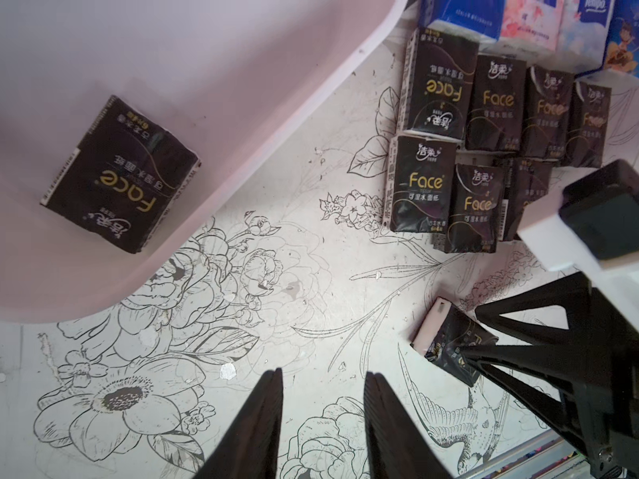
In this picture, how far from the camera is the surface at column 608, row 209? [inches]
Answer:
4.3 inches from the camera.
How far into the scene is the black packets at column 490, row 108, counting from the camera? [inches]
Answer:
It's about 7.5 inches away.
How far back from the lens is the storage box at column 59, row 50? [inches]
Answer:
Roughly 5.7 inches from the viewpoint.
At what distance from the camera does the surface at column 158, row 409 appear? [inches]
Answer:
Somewhere near 7.5 inches.
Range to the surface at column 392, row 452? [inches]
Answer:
2.4 inches or so.
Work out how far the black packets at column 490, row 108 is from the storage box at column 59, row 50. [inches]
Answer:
They're about 10.5 inches apart.
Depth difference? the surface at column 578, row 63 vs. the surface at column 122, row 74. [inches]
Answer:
Just about 2.0 inches.
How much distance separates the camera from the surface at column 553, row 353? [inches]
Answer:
6.3 inches from the camera.
